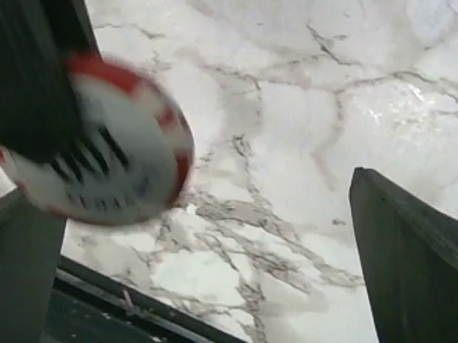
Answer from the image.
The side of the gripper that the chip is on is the left.
